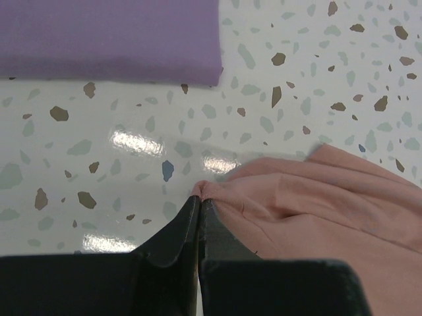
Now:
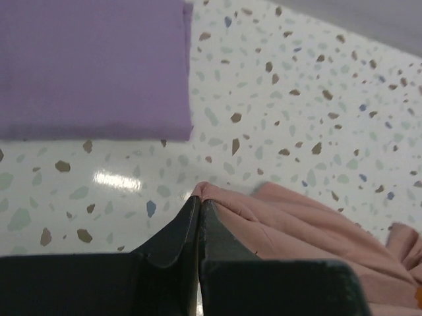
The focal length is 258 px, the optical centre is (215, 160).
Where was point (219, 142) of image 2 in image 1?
[255, 90]
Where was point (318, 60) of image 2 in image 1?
out of view
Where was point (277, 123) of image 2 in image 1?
[331, 68]
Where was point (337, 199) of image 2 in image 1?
[402, 170]
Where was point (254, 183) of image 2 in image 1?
[297, 145]
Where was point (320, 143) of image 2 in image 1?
[385, 96]
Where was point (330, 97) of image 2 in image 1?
[404, 36]
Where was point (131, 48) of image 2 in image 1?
out of view
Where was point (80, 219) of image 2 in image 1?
[81, 180]
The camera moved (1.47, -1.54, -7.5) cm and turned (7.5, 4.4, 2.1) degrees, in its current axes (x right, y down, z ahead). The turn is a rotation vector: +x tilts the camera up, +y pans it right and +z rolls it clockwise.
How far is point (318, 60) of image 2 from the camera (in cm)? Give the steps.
Match in image 1: out of view, so can't triangulate
Depth ~ 45.1 cm
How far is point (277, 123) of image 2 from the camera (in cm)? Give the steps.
Match in image 1: (331, 68)
Lens distortion: small
With the camera's turn undone = (331, 68) rotated by (-7.5, -4.4, -2.1) degrees = (302, 103)
Parallax in x = 302 - 277 = 25 px
Pixels from centre = 302 - 215 = 87 px
Depth = (focal length * move right - pixels from centre * move ahead) / parallax = (258 * 1.47 - 87 * (-7.5)) / 25 = (379.26 - (-652.5)) / 25 = 1031.76 / 25 = 41.3 cm
